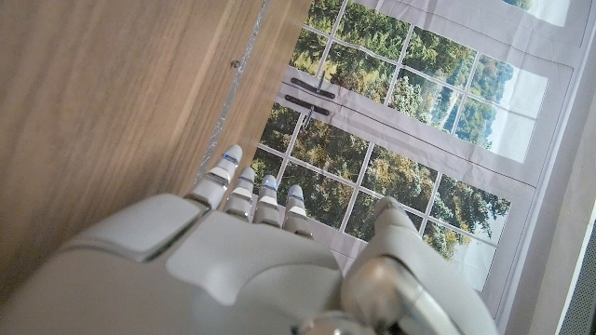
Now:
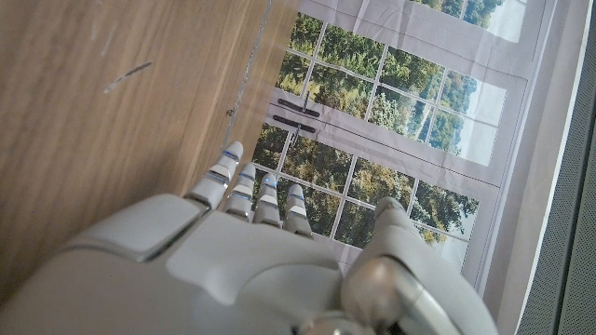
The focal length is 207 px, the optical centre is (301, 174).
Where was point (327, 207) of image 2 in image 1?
[338, 197]
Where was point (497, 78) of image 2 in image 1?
[538, 65]
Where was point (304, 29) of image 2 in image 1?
[323, 5]
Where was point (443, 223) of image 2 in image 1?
[468, 224]
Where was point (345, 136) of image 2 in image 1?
[361, 121]
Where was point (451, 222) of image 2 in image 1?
[477, 223]
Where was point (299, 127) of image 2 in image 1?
[312, 109]
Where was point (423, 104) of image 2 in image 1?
[450, 91]
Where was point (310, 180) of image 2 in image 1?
[321, 166]
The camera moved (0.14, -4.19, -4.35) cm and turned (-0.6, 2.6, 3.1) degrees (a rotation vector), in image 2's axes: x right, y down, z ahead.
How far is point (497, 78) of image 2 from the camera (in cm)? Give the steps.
In image 1: (538, 65)
Lens distortion: small, but non-square pixels can throw off triangulation
Depth by eye ≈ 64.0 cm
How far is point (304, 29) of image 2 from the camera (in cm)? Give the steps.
In image 1: (323, 5)
Lens distortion: small, but non-square pixels can throw off triangulation
Depth by eye ≈ 61.2 cm
